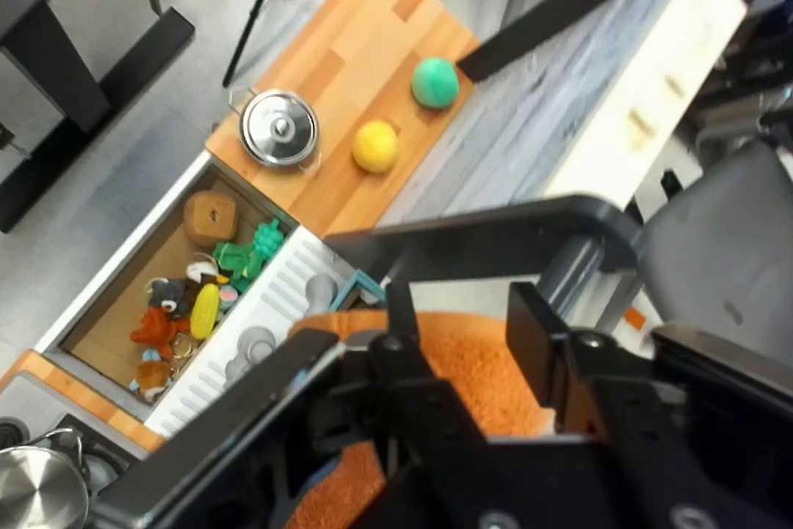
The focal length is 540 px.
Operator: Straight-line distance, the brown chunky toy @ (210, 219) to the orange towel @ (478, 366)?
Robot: 21.9 inches
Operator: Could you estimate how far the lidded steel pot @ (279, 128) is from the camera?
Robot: 27.1 inches
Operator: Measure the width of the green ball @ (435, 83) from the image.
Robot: 2.6 inches
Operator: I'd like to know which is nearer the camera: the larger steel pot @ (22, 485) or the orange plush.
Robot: The larger steel pot
